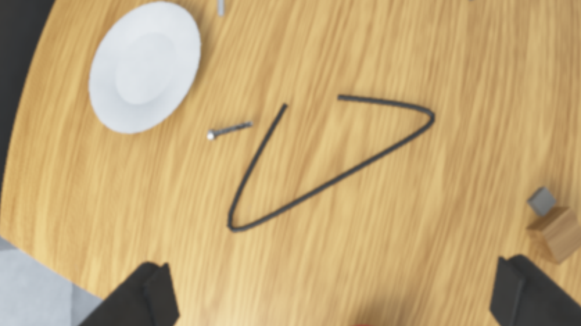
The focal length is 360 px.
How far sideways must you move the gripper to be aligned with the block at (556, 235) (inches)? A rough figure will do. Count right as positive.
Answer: +7
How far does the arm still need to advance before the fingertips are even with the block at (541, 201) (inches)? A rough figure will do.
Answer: 7
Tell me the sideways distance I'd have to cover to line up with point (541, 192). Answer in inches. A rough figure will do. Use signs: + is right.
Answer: +7
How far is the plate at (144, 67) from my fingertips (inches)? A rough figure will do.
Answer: 14
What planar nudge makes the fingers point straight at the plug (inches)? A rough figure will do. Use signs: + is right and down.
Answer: [-4, -6]
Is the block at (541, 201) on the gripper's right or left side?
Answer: right
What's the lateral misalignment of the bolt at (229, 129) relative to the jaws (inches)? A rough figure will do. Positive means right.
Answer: -4
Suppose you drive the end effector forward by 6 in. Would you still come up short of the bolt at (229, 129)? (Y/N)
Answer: Y.
